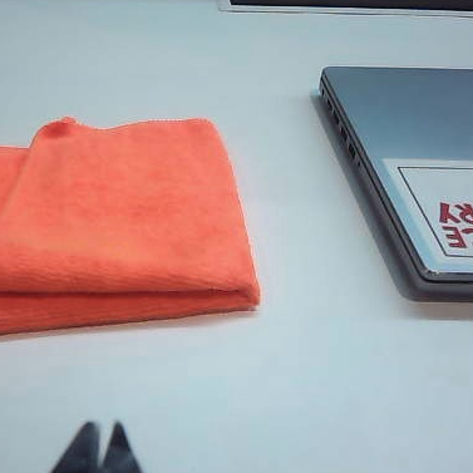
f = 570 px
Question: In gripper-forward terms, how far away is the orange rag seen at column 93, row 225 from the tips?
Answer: About 0.193 meters

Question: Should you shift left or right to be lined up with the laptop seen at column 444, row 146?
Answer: Right

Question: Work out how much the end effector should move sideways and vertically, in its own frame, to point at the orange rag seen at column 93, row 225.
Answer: 0.027 meters left, then 0.068 meters down

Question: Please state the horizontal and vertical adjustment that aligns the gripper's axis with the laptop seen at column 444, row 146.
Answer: 0.185 meters right, then 0.055 meters down

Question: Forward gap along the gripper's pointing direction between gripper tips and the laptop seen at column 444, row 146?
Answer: About 0.270 meters

